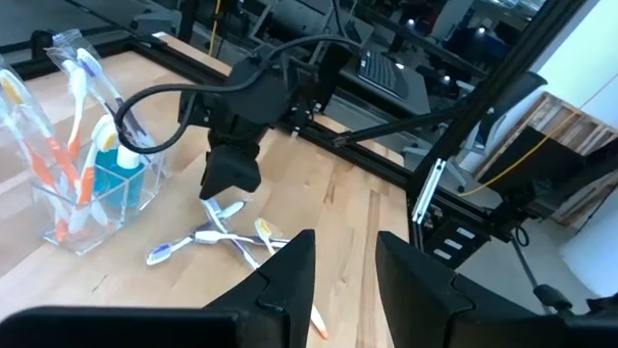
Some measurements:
Q: The gripper needs to line up with the toothbrushing station at (88, 205); what side-to-side move does that take, in meters? Answer in JSON. Count right as positive.
A: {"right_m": -0.237}
Q: how far do the fingers have to go forward to get to the toothbrushing station at (88, 205)
[meters] Answer in JSON.
A: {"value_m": 0.204}
